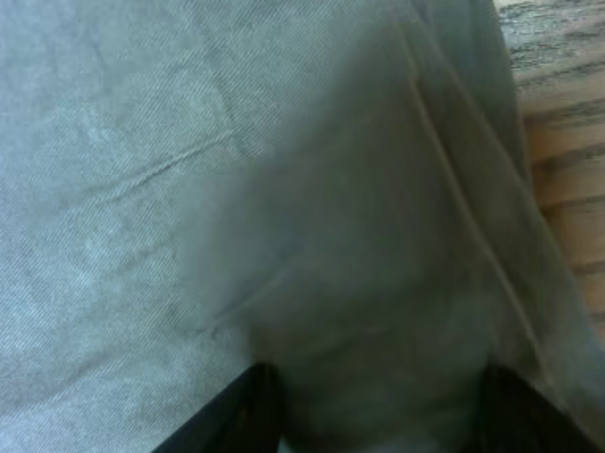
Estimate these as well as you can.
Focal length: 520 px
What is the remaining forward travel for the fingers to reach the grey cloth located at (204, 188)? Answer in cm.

Approx. 1.6 centimetres

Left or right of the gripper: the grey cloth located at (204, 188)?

Left

